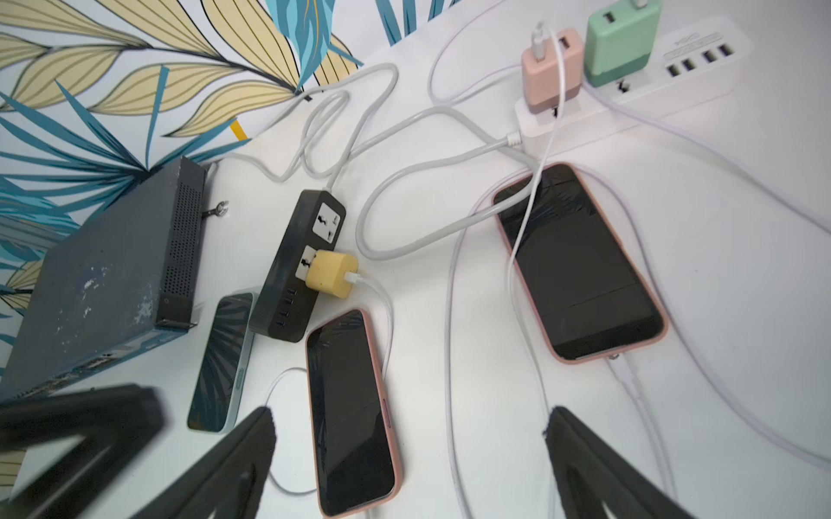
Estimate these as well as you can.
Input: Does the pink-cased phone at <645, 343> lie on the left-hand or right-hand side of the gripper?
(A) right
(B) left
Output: A
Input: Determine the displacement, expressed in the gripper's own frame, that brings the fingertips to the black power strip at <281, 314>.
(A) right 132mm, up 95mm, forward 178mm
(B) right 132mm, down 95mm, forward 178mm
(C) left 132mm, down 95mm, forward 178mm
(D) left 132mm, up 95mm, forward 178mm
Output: C
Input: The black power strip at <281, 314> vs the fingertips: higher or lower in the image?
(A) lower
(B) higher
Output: B
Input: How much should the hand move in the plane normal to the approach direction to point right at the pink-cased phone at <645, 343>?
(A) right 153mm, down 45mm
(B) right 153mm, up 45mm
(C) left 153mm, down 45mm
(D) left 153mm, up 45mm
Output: A
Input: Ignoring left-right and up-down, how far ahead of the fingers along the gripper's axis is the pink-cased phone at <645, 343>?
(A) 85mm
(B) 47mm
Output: A
